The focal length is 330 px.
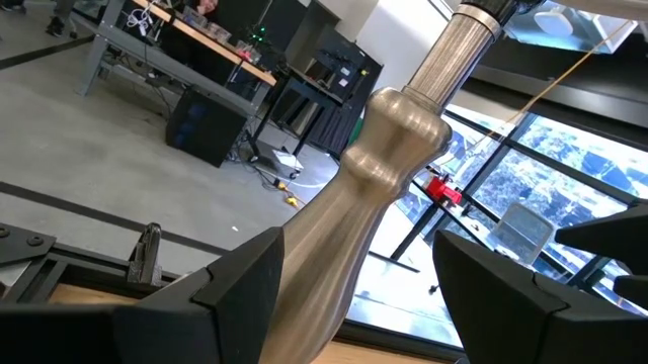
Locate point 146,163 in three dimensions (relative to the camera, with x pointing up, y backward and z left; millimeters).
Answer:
(141, -2099, 1163)

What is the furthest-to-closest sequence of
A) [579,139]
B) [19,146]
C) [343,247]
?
[579,139], [19,146], [343,247]

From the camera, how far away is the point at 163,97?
9.541ft

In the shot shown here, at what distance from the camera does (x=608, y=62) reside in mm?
3065

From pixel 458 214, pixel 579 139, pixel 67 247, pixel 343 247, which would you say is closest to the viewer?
pixel 343 247

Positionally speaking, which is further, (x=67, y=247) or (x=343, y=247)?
(x=67, y=247)

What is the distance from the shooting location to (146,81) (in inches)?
101.55

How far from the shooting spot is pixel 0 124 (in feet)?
5.37

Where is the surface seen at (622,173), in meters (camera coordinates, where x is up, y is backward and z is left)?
(0.108, -2.961, -2.696)

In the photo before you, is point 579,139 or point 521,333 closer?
point 521,333

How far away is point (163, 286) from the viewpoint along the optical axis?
26.8 cm

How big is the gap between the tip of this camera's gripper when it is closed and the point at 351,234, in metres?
0.03

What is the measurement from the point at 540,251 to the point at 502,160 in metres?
1.68

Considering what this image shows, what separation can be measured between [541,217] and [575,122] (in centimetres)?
139.3

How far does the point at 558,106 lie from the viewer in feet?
11.41

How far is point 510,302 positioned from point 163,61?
9.153 ft

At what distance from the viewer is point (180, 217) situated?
184.1 cm

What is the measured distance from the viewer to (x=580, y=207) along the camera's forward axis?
3128 mm

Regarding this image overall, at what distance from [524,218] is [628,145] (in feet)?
4.15

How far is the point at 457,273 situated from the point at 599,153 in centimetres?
403.8

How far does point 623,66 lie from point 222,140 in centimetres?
361.9

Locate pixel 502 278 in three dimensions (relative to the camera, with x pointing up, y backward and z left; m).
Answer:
(-0.020, -0.070, -0.038)

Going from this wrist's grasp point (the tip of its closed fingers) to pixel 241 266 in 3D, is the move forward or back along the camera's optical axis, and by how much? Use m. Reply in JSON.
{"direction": "back", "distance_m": 0.035}

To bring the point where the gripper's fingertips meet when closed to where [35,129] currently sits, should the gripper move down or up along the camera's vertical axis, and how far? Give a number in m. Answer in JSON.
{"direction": "up", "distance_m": 0.319}

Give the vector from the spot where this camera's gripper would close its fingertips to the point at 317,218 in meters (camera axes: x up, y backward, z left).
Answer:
(0.004, -0.034, 0.014)

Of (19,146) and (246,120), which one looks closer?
(19,146)

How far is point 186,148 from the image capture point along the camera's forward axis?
2.54 metres
